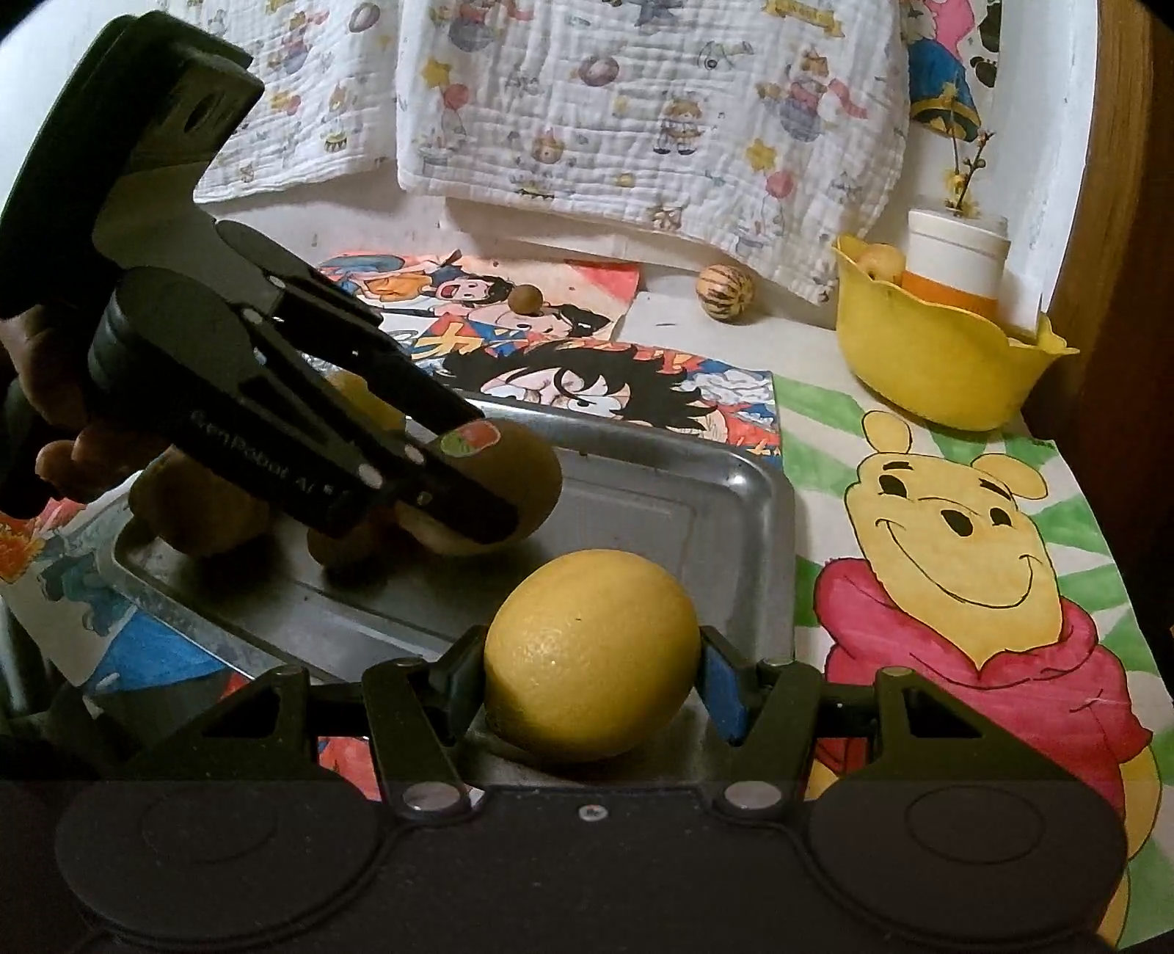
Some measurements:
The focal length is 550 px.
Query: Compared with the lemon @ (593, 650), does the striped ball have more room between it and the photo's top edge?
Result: no
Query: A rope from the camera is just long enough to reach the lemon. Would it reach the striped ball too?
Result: no
